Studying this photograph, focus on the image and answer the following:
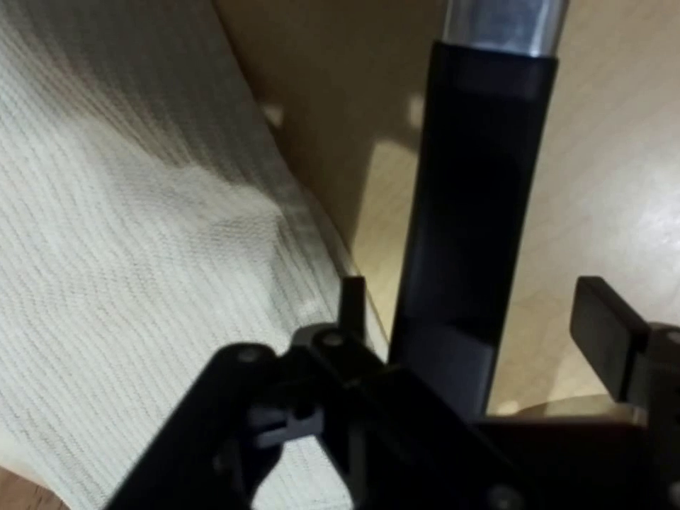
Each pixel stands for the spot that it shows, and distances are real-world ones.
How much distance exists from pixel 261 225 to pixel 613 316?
0.142 metres

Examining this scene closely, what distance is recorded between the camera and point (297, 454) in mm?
272

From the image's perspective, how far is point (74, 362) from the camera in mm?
276

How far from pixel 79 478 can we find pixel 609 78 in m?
0.335

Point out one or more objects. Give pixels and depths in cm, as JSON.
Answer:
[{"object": "handle", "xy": [471, 226], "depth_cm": 14.3}]

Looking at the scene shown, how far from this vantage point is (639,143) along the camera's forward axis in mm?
185

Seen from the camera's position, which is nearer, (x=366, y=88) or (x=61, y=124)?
(x=366, y=88)

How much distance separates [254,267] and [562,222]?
13.2 cm

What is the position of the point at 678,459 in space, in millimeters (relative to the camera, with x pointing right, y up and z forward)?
(50, -30, 73)

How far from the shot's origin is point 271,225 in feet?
0.734

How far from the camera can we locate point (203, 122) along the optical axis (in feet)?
0.694

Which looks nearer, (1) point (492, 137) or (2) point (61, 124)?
(1) point (492, 137)

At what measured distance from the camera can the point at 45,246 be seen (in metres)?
0.248

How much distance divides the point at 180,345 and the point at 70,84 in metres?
0.123

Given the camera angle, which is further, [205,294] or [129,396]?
[129,396]

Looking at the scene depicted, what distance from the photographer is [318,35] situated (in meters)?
0.191

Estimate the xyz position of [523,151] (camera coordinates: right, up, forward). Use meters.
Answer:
(0.048, 0.027, 0.133)

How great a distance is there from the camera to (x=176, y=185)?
225mm
